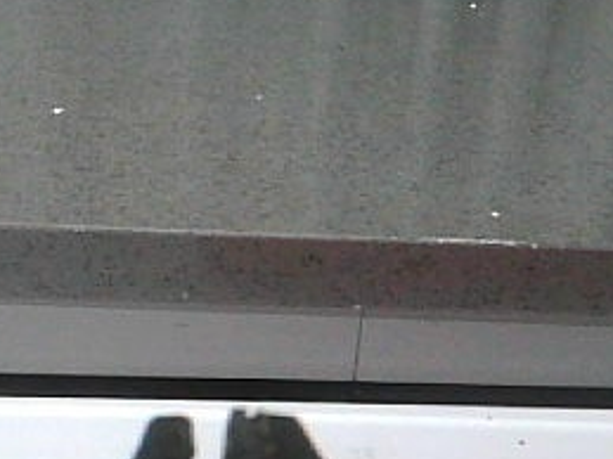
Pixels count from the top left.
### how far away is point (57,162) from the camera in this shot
60.8 cm

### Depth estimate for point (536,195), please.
61.9 cm

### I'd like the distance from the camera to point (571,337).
59.0 cm

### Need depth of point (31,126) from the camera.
65.4 cm

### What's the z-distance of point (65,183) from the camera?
58.4 cm

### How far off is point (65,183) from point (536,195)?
24.6 cm

